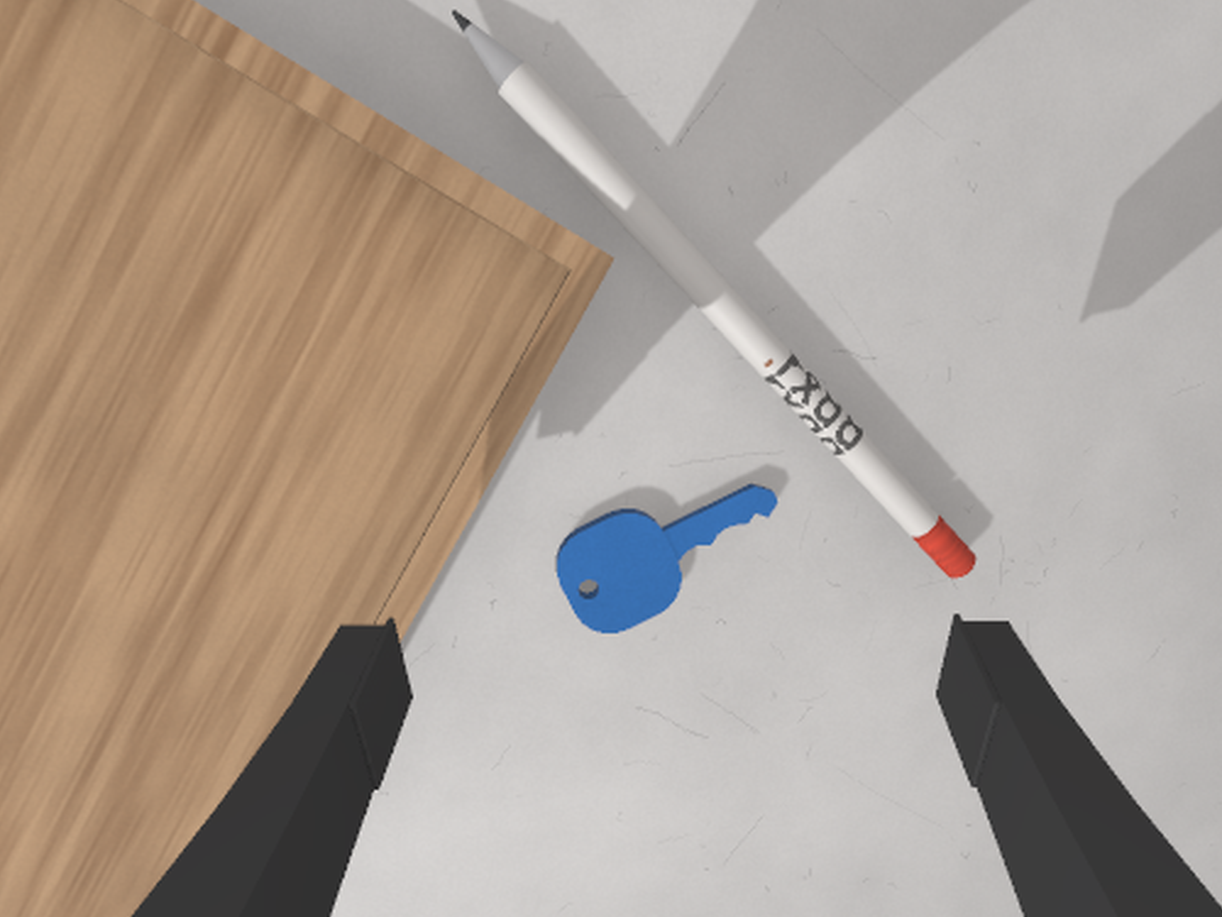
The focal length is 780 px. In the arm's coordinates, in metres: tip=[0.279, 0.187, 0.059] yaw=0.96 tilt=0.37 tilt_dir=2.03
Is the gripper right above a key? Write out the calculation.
Key: at (643, 558)
Going straight down, the gripper lands at: (639, 575)
Error right in the picture ≈ 0.001 m
Error up in the picture ≈ 0.003 m
Picture right, in the arm's axes = (cos(yaw), sin(yaw)) = (cos(0.96), sin(0.96)) = (0.574, 0.819)
Picture up, in the arm's axes = (-sin(yaw), cos(yaw)) = (-0.819, 0.574)
Move = error right × picture right + error up × picture up = 0.001 × (0.574, 0.819) + 0.003 × (-0.819, 0.574) = (-0.002, 0.003) m
New position = tip + move = (0.279, 0.187) + (-0.002, 0.003) = (0.277, 0.190) m
Distance to move = √((-0.002)² + 0.003²) = 0.004 m
Lined up (within 0.02 m)? 0.004 < 0.02, so yes
